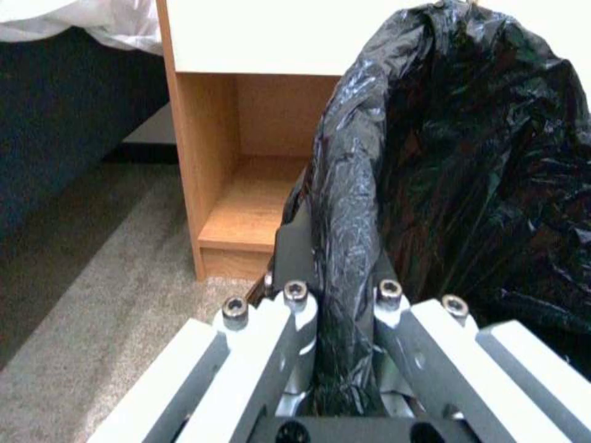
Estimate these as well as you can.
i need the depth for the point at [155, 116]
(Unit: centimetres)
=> 85.7 centimetres
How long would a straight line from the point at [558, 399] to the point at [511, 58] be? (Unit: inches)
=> 5.1 inches
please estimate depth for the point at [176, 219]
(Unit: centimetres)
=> 68.8 centimetres
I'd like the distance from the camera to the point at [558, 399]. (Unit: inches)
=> 2.5 inches
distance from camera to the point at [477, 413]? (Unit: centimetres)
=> 6.1 centimetres
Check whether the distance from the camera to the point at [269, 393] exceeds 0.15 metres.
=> no
